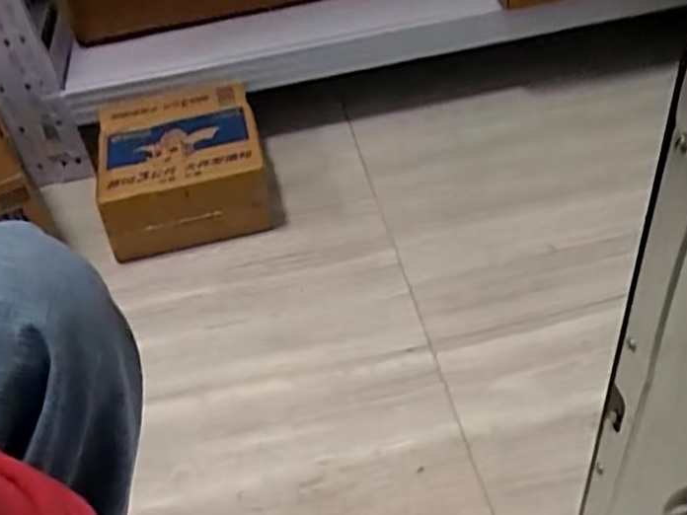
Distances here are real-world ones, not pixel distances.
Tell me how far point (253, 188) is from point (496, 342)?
0.353m

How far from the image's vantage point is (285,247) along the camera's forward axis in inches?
35.28

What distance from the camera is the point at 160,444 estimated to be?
713 millimetres

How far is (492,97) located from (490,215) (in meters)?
0.273

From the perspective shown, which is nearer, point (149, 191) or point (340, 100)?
point (149, 191)

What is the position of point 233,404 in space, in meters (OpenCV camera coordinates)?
(-0.111, 0.149, 0.735)

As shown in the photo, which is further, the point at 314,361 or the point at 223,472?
the point at 314,361

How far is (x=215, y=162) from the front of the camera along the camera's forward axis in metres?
0.882

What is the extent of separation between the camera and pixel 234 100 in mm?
1027

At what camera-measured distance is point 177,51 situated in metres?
1.074

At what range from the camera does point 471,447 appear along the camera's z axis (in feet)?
2.188

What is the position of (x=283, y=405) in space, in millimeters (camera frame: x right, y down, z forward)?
(-60, 149, 727)

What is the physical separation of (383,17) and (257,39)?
188mm

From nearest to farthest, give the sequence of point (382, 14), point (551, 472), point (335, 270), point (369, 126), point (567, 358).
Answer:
point (551, 472), point (567, 358), point (335, 270), point (382, 14), point (369, 126)

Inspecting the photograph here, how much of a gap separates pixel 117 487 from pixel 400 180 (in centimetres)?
64.7

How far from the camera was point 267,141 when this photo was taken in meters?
1.059

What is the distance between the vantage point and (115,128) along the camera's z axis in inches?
40.73

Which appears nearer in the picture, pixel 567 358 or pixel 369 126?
pixel 567 358

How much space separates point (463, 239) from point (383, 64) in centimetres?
31.3

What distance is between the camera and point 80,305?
0.357 m

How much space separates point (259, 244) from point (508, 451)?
41.0 cm

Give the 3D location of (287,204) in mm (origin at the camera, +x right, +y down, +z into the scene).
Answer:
(-75, -71, 973)

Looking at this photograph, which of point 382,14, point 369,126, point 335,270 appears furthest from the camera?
point 369,126
